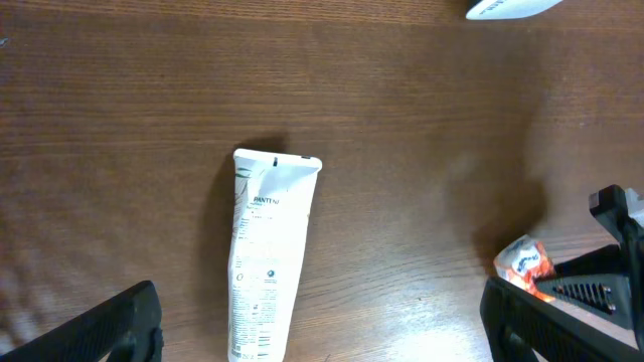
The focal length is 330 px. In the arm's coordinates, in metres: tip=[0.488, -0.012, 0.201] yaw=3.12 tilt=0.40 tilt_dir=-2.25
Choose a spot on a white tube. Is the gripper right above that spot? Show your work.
White tube: pixel (276, 176)
Spot straight below the gripper: (266, 193)
Error right in the picture ≈ 0.009 m
Error up in the picture ≈ 0.013 m
Picture right, in the arm's axes = (cos(yaw), sin(yaw)) = (cos(3.12), sin(3.12)) = (-1.000, 0.022)
Picture up, in the arm's axes = (-sin(yaw), cos(yaw)) = (-0.022, -1.000)
Move = error right × picture right + error up × picture up = 0.009 × (-1.000, 0.022) + 0.013 × (-0.022, -1.000) = (-0.009, -0.013) m
Target = tip + move = (0.488, -0.012) + (-0.009, -0.013) = (0.479, -0.025) m
Distance to move = √((-0.009)² + (-0.013)²) = 0.016 m
Lined up (within 0.02 m)? 0.016 < 0.02, so yes
